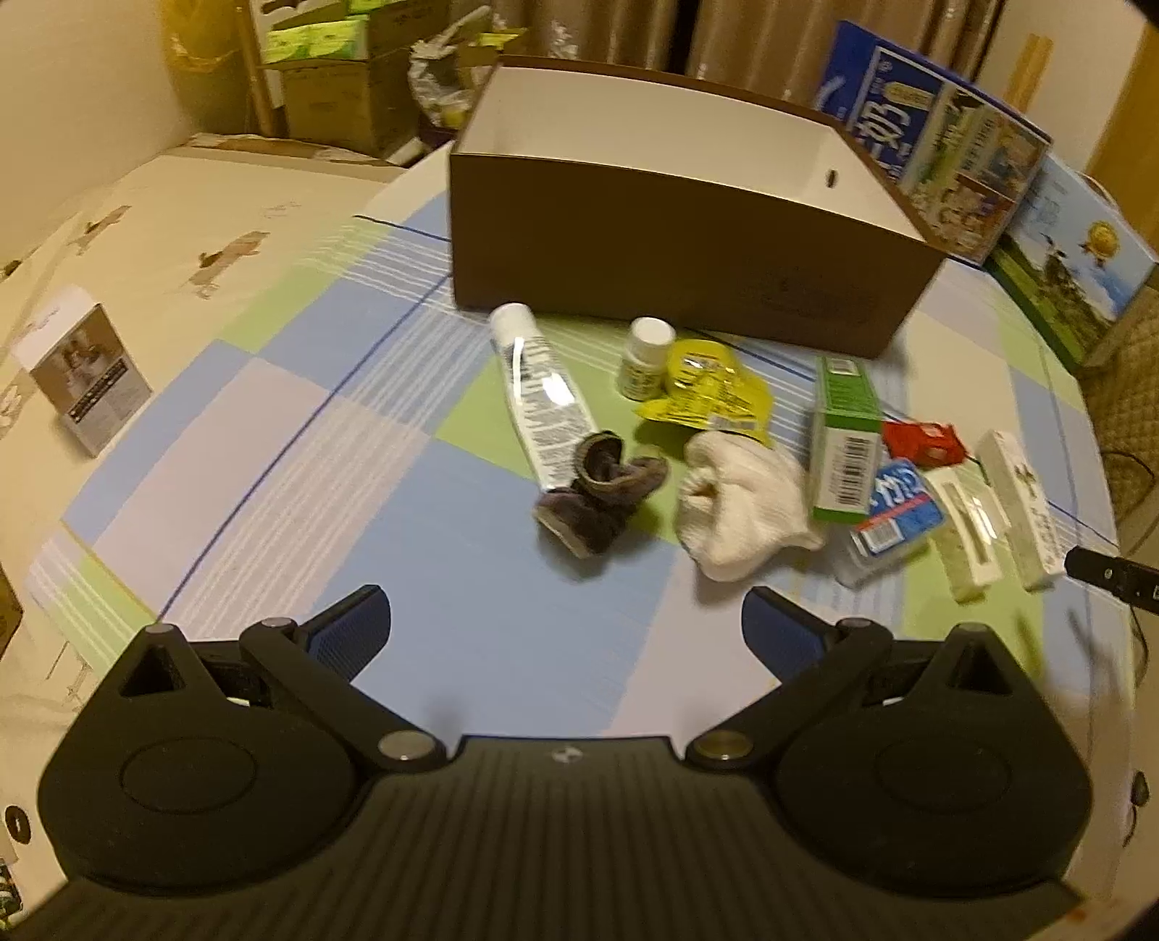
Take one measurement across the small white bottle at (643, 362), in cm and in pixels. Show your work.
Physical size ≈ 5.3 cm
Edge pixels: (634, 401), (655, 318)
Size in pixels = sqrt((655 - 634)^2 + (401 - 318)^2) = 86 px
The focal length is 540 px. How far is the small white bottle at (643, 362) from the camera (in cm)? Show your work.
Distance from the camera = focal length * physical size / size in pixels = 540 * 5.3 / 86 = 33.3 cm
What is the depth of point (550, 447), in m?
0.293
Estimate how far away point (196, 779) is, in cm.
4.4
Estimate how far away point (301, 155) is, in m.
1.027
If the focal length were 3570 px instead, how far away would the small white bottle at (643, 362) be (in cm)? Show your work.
Distance from the camera = focal length * physical size / size in pixels = 3570 * 5.3 / 86 = 220.0 cm
